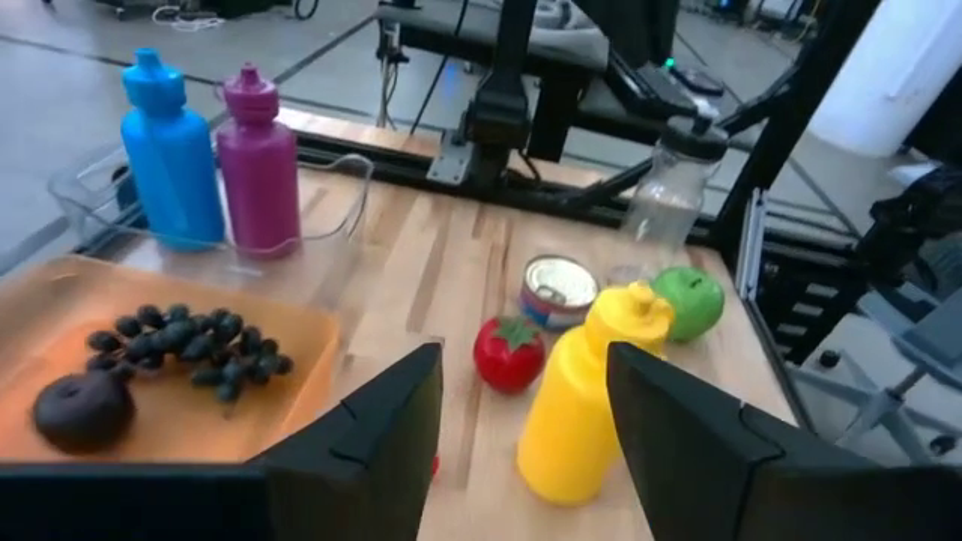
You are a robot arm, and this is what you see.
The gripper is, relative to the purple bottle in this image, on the right.
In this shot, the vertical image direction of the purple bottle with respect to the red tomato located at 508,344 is up.
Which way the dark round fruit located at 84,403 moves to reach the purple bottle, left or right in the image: right.
